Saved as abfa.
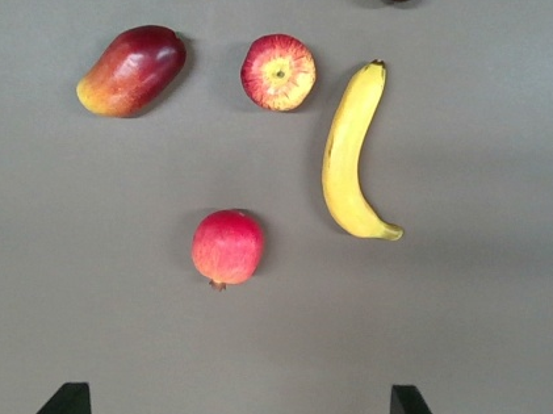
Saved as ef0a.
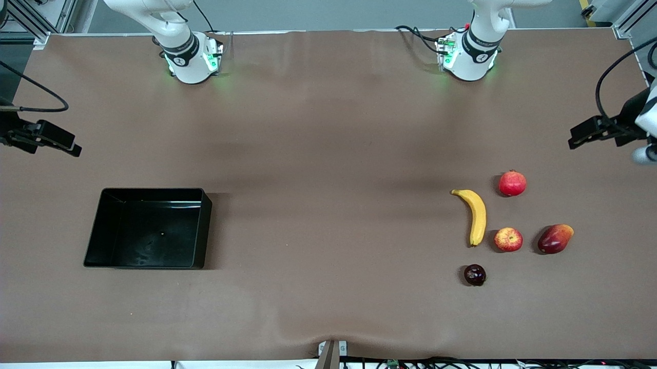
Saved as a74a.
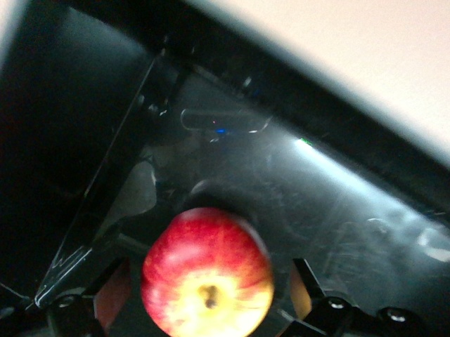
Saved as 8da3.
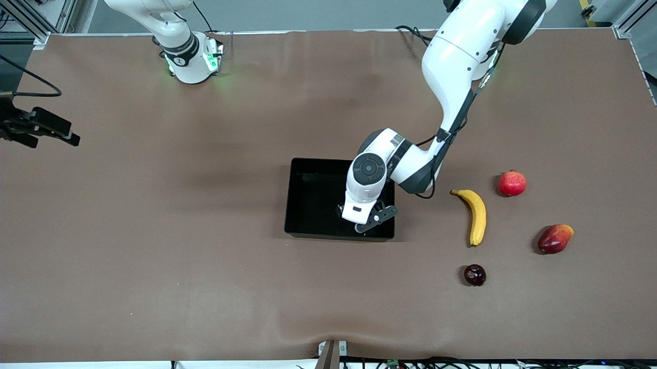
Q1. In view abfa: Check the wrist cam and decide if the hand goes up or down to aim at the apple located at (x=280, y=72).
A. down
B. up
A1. B.

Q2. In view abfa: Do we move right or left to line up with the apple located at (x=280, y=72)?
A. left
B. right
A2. B.

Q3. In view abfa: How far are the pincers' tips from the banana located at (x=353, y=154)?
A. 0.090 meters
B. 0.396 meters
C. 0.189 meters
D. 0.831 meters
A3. B.

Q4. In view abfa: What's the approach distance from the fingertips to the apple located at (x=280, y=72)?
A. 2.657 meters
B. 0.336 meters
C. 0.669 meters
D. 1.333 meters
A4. B.

